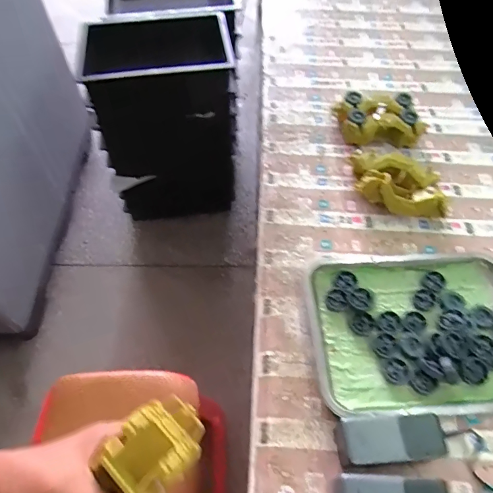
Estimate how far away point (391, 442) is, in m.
0.495
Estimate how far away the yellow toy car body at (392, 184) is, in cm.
79.0
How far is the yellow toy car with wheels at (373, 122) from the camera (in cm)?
88.9
